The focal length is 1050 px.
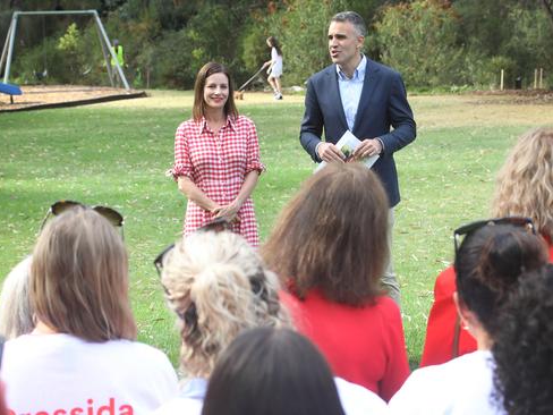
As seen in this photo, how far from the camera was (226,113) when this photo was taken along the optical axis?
6715 mm

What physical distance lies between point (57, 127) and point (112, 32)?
26.7 meters

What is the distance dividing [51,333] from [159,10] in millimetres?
47571

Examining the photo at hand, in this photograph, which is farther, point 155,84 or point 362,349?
point 155,84

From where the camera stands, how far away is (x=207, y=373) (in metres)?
2.77

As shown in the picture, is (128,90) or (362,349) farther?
(128,90)

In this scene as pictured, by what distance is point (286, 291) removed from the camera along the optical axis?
375cm

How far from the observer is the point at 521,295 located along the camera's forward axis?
2.42 metres

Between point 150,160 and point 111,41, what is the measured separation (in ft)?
104

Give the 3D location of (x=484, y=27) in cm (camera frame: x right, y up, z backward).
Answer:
(811, 701, -4082)

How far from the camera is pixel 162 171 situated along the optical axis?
16.0 meters

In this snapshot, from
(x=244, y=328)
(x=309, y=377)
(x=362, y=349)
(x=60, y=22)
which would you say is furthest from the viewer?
(x=60, y=22)

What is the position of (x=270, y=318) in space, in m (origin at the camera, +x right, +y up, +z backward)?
(-0.02, -0.30, -2.80)

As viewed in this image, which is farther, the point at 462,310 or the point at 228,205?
the point at 228,205

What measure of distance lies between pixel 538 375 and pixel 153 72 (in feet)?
146

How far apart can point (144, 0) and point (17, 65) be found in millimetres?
7253

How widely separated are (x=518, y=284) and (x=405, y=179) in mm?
12127

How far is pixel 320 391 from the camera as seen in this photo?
1.96m

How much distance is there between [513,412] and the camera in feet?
7.68

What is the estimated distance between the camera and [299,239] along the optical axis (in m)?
3.81

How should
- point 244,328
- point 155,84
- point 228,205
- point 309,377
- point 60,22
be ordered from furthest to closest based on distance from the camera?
point 60,22, point 155,84, point 228,205, point 244,328, point 309,377

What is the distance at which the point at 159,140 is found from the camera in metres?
20.5

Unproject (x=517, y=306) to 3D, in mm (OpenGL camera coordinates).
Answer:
(556, -229, -2414)
